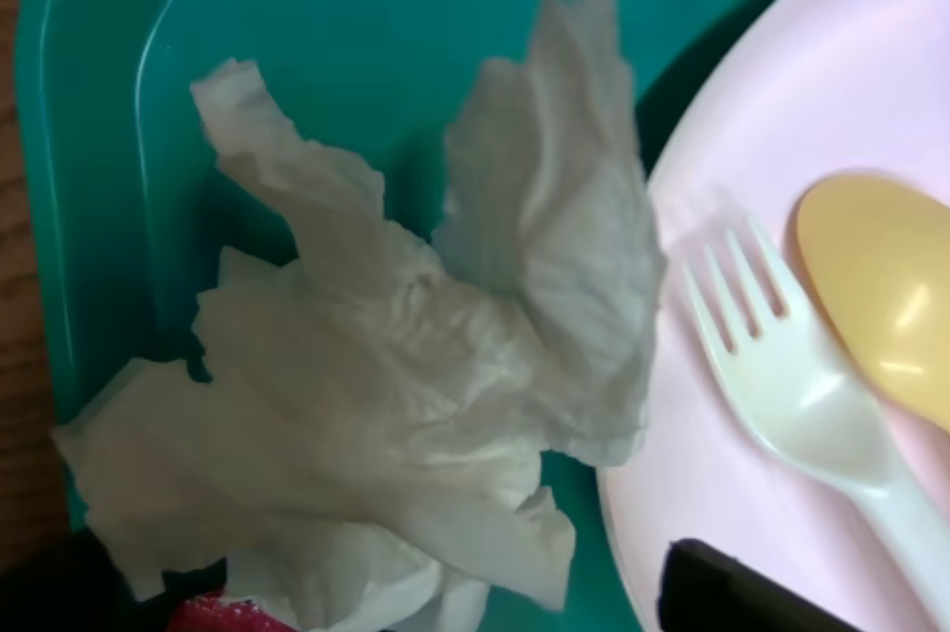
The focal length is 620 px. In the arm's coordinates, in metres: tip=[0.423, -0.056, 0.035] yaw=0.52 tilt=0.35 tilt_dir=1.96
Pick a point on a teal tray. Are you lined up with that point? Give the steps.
Teal tray: at (370, 59)
Where the gripper would land: (384, 562)
Error right in the image ≈ -0.002 m
Error up in the image ≈ 0.084 m
Image right, in the arm's axes = (cos(yaw), sin(yaw)) = (cos(0.52), sin(0.52)) = (0.868, 0.497)
Image up, in the arm's axes = (-sin(yaw), cos(yaw)) = (-0.497, 0.868)
Move = error right × image right + error up × image up = -0.002 × (0.868, 0.497) + 0.084 × (-0.497, 0.868) = (-0.043, 0.072) m
New position = tip + move = (0.423, -0.056) + (-0.043, 0.072) = (0.380, 0.016) m
Length of the move = √((-0.043)² + 0.072²) = 0.084 m
Lined up (within 0.02 m)? 0.084 ≥ 0.02, so no
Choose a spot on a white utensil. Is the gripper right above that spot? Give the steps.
White utensil: at (800, 400)
Where the gripper would land: (384, 562)
Error right in the image ≈ 0.083 m
Error up in the image ≈ 0.020 m
Image right, in the arm's axes = (cos(yaw), sin(yaw)) = (cos(0.52), sin(0.52)) = (0.868, 0.497)
Image up, in the arm's axes = (-sin(yaw), cos(yaw)) = (-0.497, 0.868)
Move = error right × image right + error up × image up = 0.083 × (0.868, 0.497) + 0.020 × (-0.497, 0.868) = (0.062, 0.059) m
New position = tip + move = (0.423, -0.056) + (0.062, 0.059) = (0.485, 0.003) m
Length of the move = √(0.062² + 0.059²) = 0.086 m
Lined up (within 0.02 m)? 0.086 ≥ 0.02, so no
